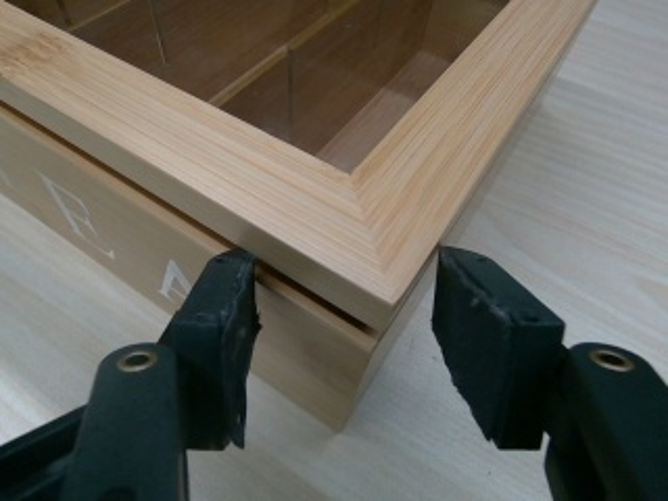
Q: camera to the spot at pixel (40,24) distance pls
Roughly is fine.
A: 0.12 m
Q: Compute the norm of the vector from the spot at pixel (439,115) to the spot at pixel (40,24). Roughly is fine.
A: 0.11 m
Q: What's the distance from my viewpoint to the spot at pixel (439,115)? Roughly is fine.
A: 0.11 m
